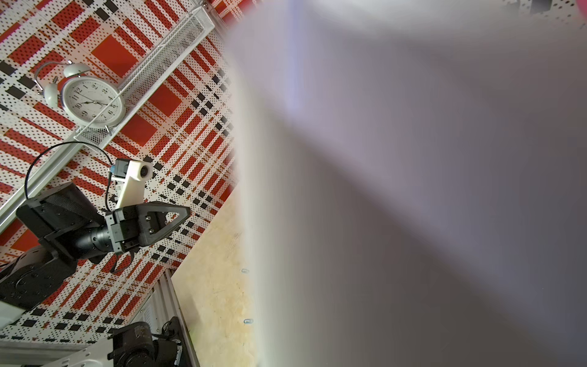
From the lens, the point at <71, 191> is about 0.329 m away.
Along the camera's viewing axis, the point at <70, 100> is 0.466 m out.
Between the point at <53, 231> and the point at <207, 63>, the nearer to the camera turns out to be the point at <53, 231>.
